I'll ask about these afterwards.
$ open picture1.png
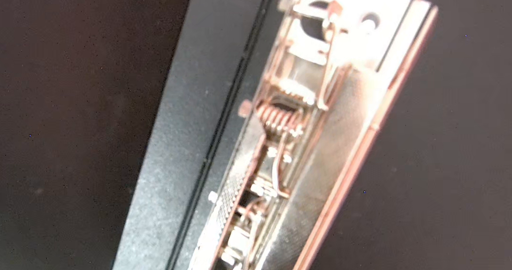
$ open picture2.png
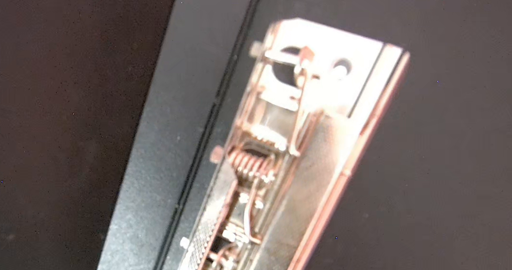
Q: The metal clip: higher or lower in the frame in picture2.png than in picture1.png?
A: lower
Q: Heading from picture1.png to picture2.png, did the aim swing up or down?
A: up
